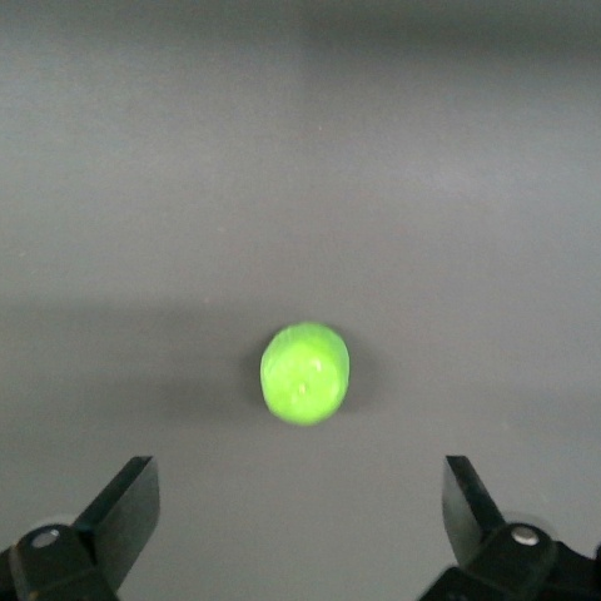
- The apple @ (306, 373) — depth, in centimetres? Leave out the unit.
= 35.4
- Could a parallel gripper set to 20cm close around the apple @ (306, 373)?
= Yes.
